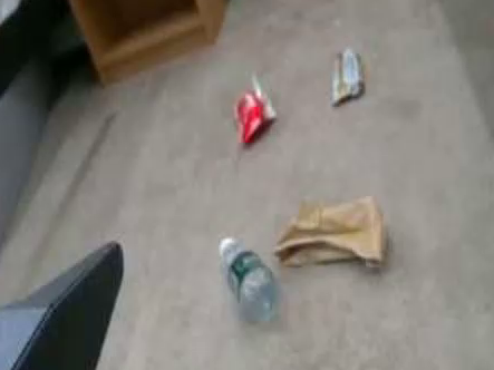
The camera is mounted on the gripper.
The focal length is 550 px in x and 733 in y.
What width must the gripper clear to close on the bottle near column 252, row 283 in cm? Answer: 6
